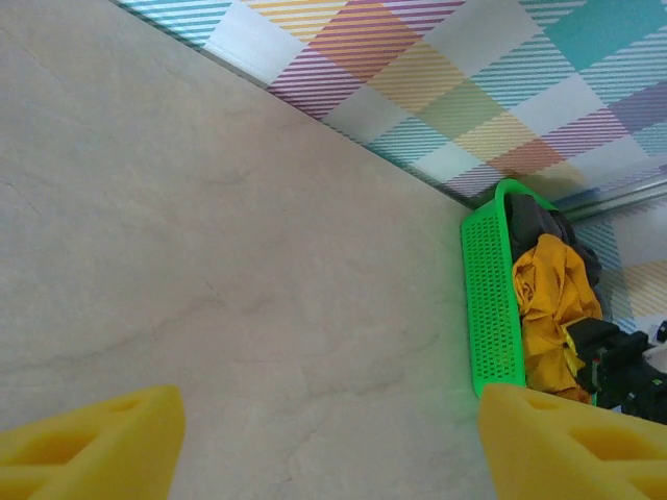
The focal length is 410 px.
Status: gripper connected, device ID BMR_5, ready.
Depth of the basket at x=490, y=302 from the viewer?
Answer:
about 59.9 cm
Camera distance of point x=276, y=434?
Answer:
about 39.2 cm
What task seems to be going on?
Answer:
Handling laundry in a basket
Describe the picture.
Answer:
Yellow gripper fingers reach over a plain beige surface, with a green plastic basket holding dark and orange-yellow cloth beside a colourful checked backdrop.
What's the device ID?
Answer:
The device ID is BMR_5.
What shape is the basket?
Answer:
Roughly rectangular
Does the gap between the lens and the orange t-shirt at x=547, y=302 exceed 100 cm?
Answer:
no
